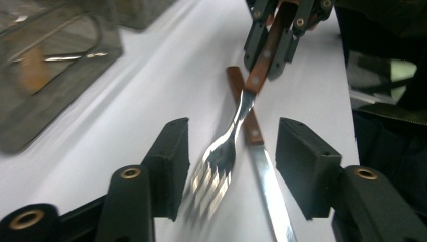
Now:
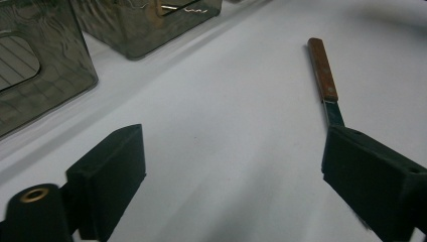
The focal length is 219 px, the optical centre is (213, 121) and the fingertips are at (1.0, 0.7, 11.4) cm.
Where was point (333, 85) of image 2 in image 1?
[257, 125]
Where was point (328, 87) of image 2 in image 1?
[252, 130]
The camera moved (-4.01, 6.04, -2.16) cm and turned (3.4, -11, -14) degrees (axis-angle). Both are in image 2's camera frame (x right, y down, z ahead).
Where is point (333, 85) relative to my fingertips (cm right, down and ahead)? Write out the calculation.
Match in image 1: (257, 125)
Lens distortion: small
With the camera's turn undone = (257, 125) rotated by (-3.4, 11, 14) degrees = (299, 155)
Disparity in y = 155 - 85 = 70 px
Pixels from centre = 155 - 121 = 34 px
Depth = (focal length * move down - pixels from centre * move ahead) / disparity = (219 * 6.04 - 34 * (-2.16)) / 70 = (1322.76 - (-73.44)) / 70 = 1396.2 / 70 = 19.9 cm
Right of the camera = (x - centre x) * depth / focal length = (333 - 213) * 19.9 / 219 = 10.9 cm
Down from the camera = (y - centre y) * depth / focal length = (85 - 121) * 19.9 / 219 = -3.3 cm
Offset = (right, down, depth) - fingertips = (10.9, -3.3, 19.9) - (1.0, 0.7, 11.4) = (9.9, -4.0, 8.5) cm
Would the fingertips close on that exact spot? no
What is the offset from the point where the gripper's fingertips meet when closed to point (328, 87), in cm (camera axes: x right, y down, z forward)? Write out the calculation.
Match in image 1: (252, 130)
Lens distortion: small
With the camera's turn undone = (252, 130) rotated by (-3.4, 11, 14) degrees = (292, 159)
Disparity in y = 159 - 87 = 72 px
Pixels from centre = 159 - 121 = 38 px
Depth = (focal length * move down - pixels from centre * move ahead) / disparity = (219 * 6.04 - 38 * (-2.16)) / 72 = (1322.76 - (-82.08)) / 72 = 1404.84 / 72 = 19.5 cm
Right of the camera = (x - centre x) * depth / focal length = (328 - 213) * 19.5 / 219 = 10.2 cm
Down from the camera = (y - centre y) * depth / focal length = (87 - 121) * 19.5 / 219 = -3.0 cm
Offset = (right, down, depth) - fingertips = (10.2, -3.0, 19.5) - (1.0, 0.7, 11.4) = (9.2, -3.7, 8.1) cm
Would the fingertips close on that exact spot? no
